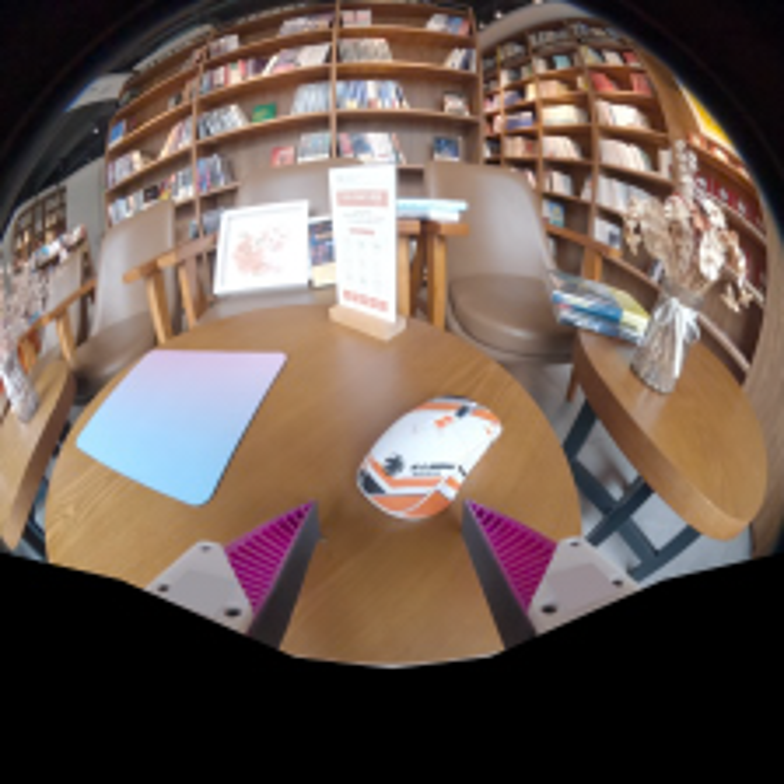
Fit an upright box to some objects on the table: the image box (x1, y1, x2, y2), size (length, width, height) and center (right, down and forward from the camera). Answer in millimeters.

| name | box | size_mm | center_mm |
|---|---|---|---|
| white orange computer mouse | [357, 396, 500, 518] | [110, 61, 33] | [29, 46, 221] |

